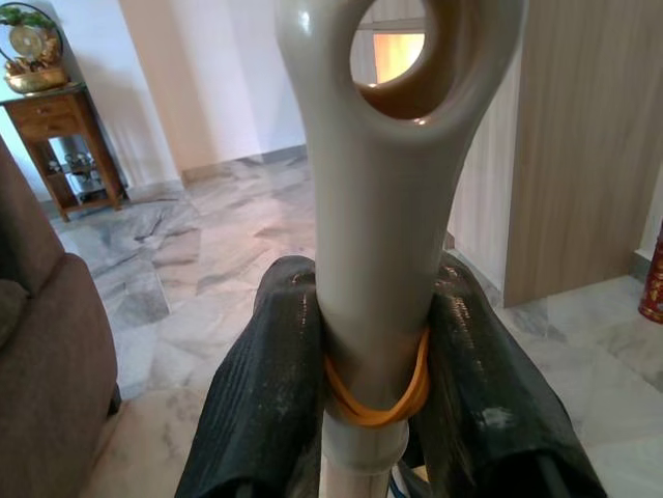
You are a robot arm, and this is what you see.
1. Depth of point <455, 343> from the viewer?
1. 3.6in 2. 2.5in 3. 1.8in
2
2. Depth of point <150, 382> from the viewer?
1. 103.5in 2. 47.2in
2
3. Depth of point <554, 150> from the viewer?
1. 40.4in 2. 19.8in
1
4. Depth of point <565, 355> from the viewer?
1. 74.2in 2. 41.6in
2
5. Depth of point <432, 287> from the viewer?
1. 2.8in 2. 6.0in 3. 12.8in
1
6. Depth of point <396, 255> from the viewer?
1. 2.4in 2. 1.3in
1
